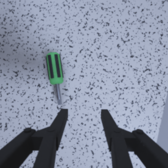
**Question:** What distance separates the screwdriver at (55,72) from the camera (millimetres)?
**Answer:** That's 232 mm.

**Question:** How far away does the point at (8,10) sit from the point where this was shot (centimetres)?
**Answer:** 26.5 cm, roughly.

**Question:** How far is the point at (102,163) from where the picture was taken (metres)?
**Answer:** 0.248 m, roughly.

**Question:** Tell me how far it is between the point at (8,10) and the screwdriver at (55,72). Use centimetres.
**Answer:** ~16.4 cm

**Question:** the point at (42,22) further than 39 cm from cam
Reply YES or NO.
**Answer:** NO.

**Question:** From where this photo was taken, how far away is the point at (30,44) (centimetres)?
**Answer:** The point at (30,44) sits about 26.1 cm away.

